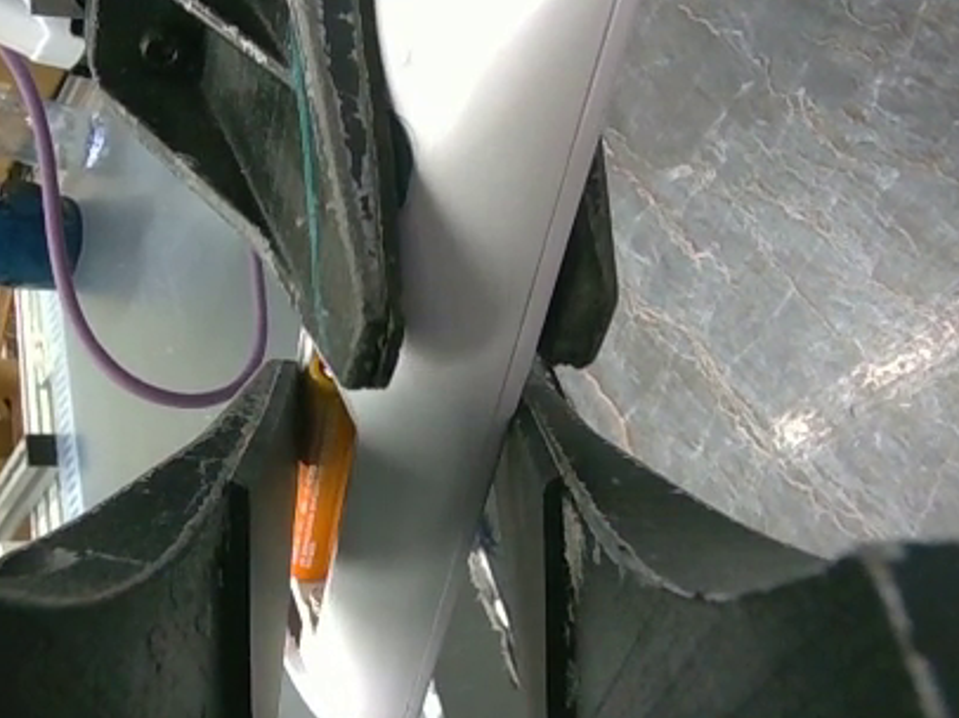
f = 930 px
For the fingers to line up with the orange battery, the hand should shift 0.4 in to the left.
